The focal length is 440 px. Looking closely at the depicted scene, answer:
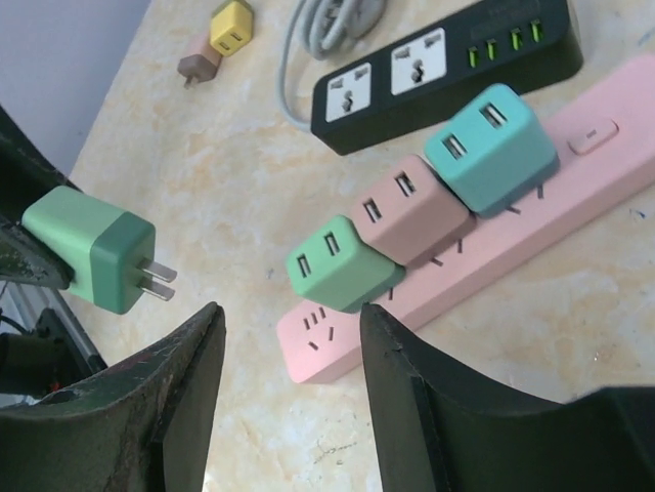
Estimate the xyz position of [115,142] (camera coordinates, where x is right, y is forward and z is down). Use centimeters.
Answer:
(-29.1, 59.1, -14.1)

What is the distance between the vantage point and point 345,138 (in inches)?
11.72

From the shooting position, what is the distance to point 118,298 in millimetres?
176

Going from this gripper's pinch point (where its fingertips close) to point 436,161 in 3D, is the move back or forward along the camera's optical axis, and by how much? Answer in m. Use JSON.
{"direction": "forward", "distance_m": 0.034}

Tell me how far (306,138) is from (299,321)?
0.156 metres

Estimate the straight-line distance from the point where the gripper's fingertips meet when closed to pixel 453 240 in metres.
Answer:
0.099

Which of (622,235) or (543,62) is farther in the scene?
(543,62)

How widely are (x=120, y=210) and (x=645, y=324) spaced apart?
0.220 meters

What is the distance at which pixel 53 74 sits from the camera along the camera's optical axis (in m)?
0.648

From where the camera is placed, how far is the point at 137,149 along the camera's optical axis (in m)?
0.539

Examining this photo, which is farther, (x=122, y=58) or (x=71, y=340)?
(x=122, y=58)

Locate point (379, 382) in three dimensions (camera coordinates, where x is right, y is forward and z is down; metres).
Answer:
(0.013, 0.117, 0.036)

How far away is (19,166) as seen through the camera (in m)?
0.180

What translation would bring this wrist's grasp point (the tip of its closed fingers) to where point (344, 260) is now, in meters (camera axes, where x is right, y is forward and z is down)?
(0.018, 0.049, -0.015)

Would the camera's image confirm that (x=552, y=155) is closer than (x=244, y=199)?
Yes

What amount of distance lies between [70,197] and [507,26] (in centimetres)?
22.7

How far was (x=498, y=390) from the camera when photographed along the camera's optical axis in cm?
7.9

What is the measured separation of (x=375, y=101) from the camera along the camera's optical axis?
27.4cm

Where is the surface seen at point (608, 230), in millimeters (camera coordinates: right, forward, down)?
(127, 204, -7)

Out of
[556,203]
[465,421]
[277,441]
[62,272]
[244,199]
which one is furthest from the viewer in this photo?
[244,199]

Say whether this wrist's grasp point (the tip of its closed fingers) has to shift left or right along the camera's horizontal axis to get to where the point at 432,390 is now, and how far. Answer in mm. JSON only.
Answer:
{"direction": "right", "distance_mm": 29}

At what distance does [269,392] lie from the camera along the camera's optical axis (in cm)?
29.6

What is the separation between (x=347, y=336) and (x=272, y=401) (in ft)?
0.293

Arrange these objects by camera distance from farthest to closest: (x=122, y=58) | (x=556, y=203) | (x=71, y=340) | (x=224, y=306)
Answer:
(x=122, y=58) → (x=71, y=340) → (x=224, y=306) → (x=556, y=203)

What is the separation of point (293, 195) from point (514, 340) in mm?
190

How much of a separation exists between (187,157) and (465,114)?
1.131 feet

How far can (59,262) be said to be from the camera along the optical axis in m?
0.170
